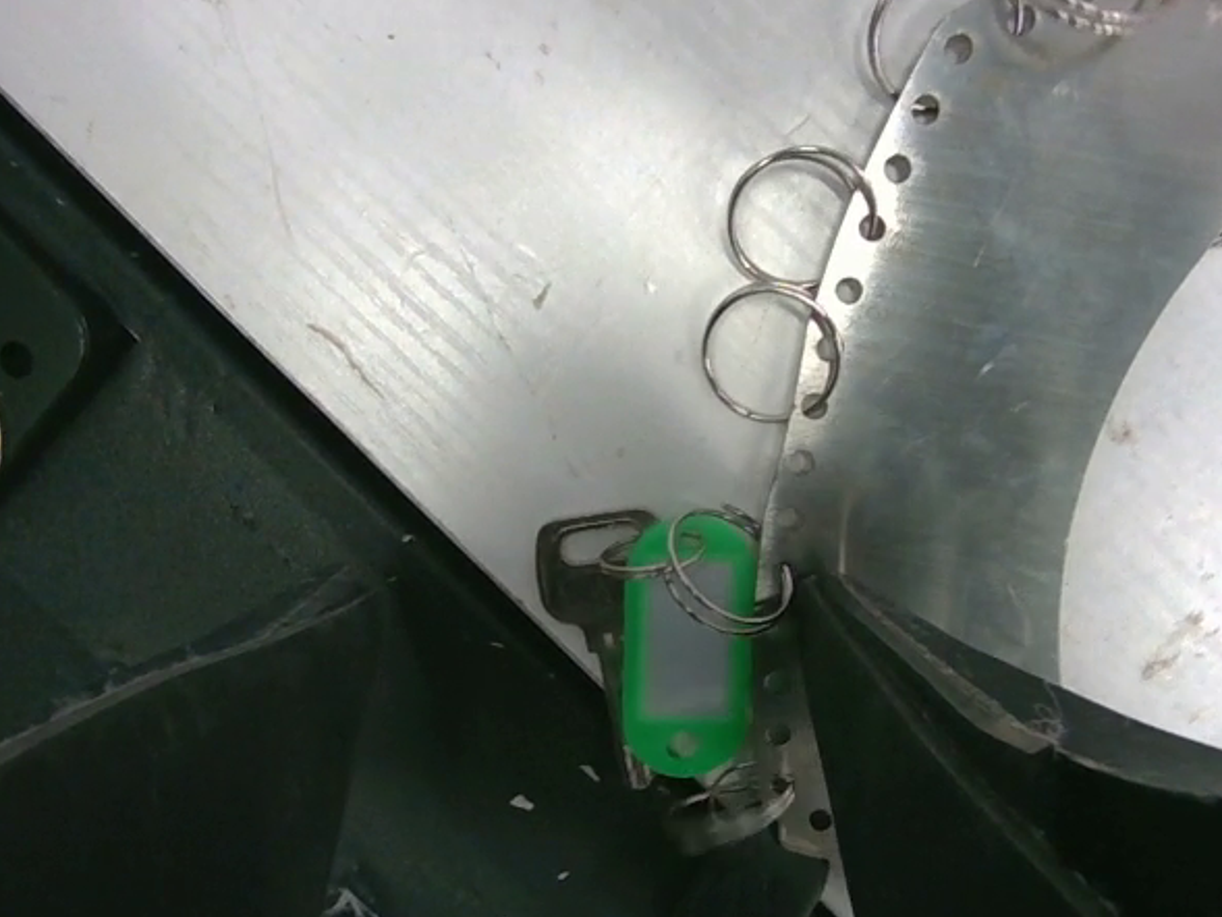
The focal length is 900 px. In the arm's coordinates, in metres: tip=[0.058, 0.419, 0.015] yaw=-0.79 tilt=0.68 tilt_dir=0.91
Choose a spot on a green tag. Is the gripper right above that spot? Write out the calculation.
Green tag: pixel (687, 662)
Where the gripper would land: (593, 566)
Gap right in the image ≈ 0.017 m
Gap up in the image ≈ -0.017 m
Image right, in the arm's axes = (cos(yaw), sin(yaw)) = (cos(-0.79), sin(-0.79)) = (0.704, -0.710)
Image up, in the arm's axes = (-sin(yaw), cos(yaw)) = (0.710, 0.704)
Move = gap right × image right + gap up × image up = 0.017 × (0.704, -0.710) + (-0.017) × (0.710, 0.704) = (0.000, -0.024) m
New position = tip + move = (0.058, 0.419) + (0.000, -0.024) = (0.058, 0.395) m
Length of the move = √(0.000² + (-0.024)²) = 0.024 m
Lined up (within 0.02 m)? 0.024 ≥ 0.02, so no
